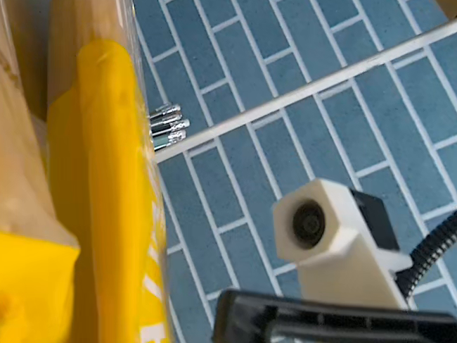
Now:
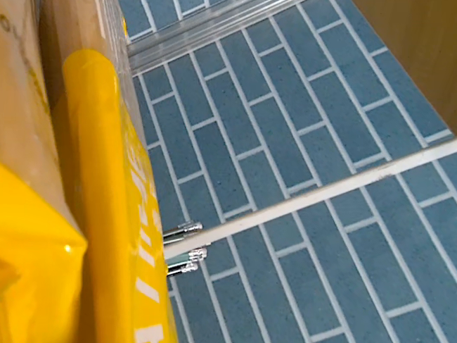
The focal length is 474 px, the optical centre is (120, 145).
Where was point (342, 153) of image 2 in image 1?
[320, 18]
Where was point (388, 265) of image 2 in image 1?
[359, 128]
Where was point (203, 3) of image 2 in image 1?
out of view
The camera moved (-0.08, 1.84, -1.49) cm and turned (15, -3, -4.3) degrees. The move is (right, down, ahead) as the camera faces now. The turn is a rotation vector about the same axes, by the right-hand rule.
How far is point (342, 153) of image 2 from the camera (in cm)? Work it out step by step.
In image 1: (320, 18)
Lens distortion: small, but non-square pixels can throw off triangulation
Estimated depth: about 58.6 cm
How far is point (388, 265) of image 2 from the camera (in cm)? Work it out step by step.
In image 1: (359, 128)
Lens distortion: small, but non-square pixels can throw off triangulation
Estimated depth: about 52.6 cm
